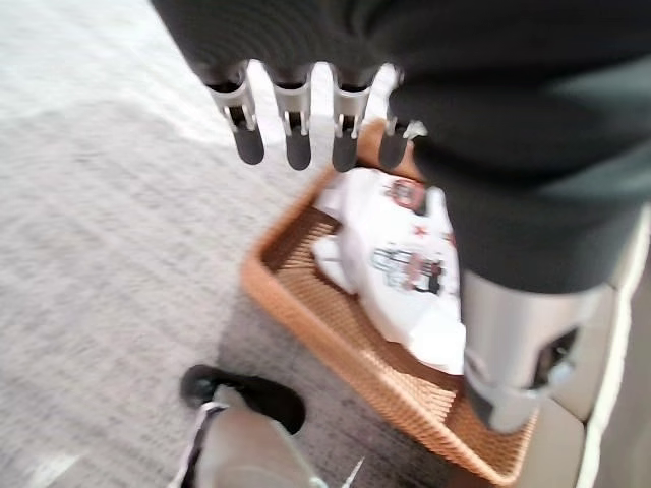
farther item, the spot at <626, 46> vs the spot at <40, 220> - The spot at <40, 220>.
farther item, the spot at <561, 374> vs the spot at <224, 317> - The spot at <224, 317>.
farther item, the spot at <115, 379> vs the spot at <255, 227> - The spot at <255, 227>.
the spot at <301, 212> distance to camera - 18.5 in.
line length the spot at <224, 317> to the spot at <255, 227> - 7.0 in.
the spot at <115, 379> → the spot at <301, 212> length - 14.7 in.
